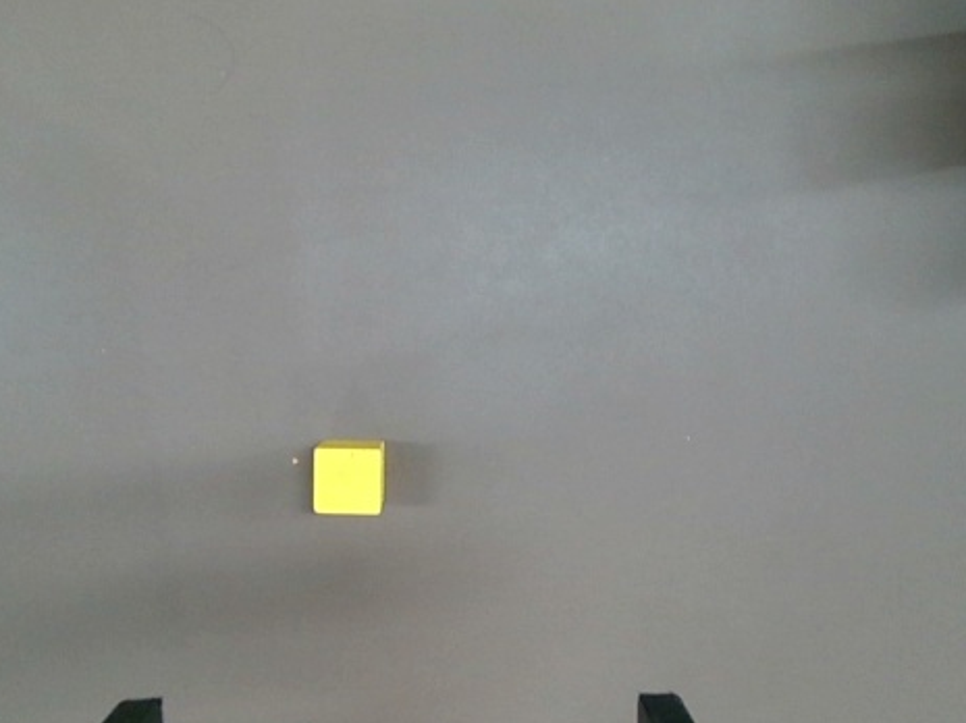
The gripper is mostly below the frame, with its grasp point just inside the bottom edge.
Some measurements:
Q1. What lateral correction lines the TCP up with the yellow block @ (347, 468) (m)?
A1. 0.064 metres to the left.

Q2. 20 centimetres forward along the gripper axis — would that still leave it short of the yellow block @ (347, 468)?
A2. Yes.

